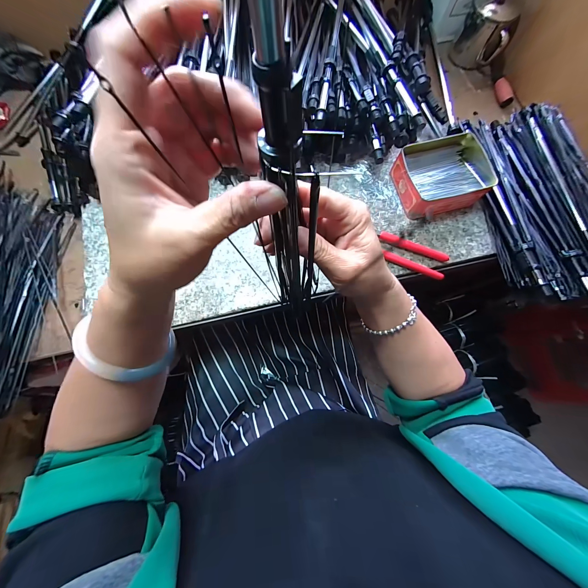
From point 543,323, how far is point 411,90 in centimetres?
118.5

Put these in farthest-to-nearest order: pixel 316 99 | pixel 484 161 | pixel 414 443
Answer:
pixel 484 161
pixel 316 99
pixel 414 443

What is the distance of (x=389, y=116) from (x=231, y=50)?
257mm

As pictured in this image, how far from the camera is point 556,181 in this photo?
357 mm

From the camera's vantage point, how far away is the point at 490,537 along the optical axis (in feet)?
0.565

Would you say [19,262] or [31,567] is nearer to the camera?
[31,567]

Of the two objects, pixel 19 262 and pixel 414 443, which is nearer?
pixel 414 443

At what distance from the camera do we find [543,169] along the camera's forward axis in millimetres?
369

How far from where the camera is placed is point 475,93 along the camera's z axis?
1.605 feet

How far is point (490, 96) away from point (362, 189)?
0.352 m

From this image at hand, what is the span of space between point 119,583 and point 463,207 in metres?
0.546

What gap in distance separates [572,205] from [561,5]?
1.098 feet

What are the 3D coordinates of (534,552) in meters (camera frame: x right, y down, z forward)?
(0.155, 0.166, 0.159)

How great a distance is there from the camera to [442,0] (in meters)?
0.463

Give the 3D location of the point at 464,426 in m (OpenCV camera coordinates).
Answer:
(0.171, 0.133, 0.249)

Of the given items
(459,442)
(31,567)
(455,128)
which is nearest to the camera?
(31,567)

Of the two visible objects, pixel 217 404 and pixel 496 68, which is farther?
pixel 496 68

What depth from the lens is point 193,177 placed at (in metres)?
0.151

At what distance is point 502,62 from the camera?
48.8 centimetres

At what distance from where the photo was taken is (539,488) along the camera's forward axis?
7.50 inches

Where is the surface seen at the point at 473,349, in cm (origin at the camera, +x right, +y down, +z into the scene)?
(65.2, 20.3, 90.3)

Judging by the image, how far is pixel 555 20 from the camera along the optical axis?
40.1cm

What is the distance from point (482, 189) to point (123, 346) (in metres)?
0.475
